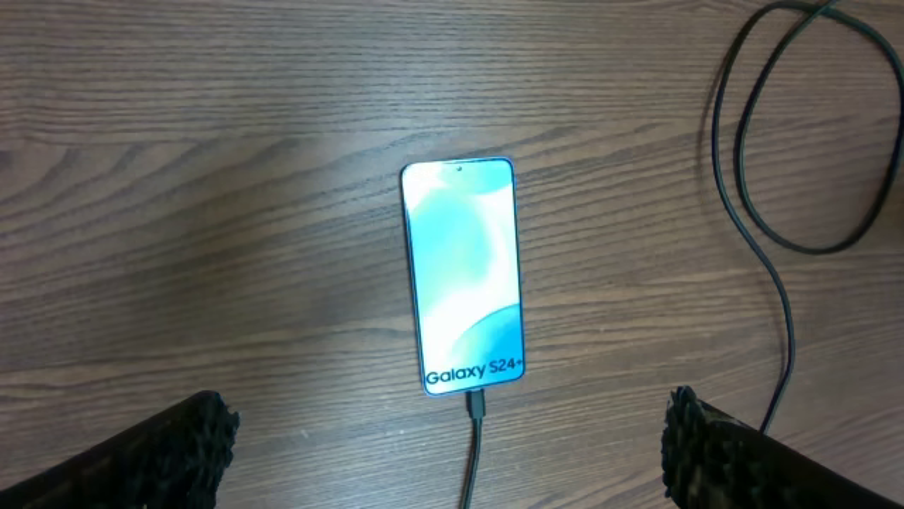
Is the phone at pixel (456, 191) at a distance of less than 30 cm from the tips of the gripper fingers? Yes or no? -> Yes.
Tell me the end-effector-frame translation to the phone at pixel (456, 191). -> Right: 0.3 cm, down: 2.3 cm, forward: 21.7 cm.
